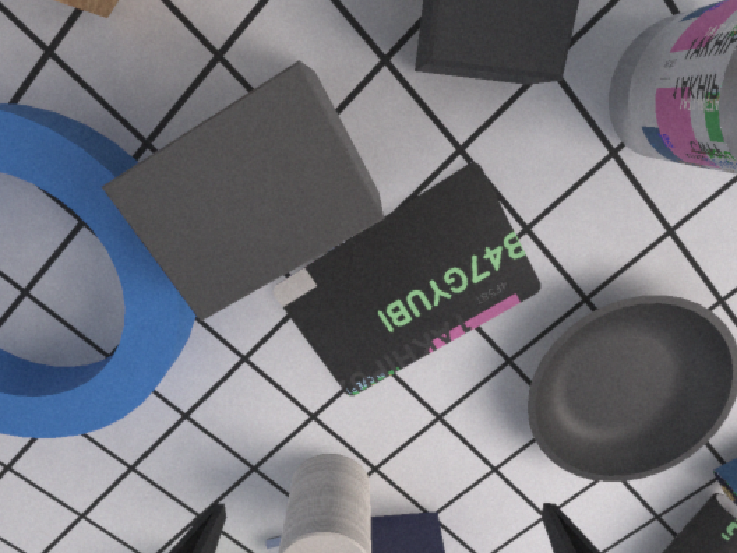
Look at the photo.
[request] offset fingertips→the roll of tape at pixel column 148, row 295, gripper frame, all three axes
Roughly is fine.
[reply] Looks like 3 inches to the left, 1 inch up and 2 inches forward.
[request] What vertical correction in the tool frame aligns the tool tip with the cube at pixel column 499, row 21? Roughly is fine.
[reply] You need 4 inches up.
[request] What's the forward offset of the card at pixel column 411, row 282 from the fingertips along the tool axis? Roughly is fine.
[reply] It's 3 inches.
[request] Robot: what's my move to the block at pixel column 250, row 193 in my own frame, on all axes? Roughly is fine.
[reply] 1 inch to the left, 3 inches up and 1 inch forward to reach the block at pixel column 250, row 193.
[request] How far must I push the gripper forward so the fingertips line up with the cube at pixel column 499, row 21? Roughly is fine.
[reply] 2 inches ahead.
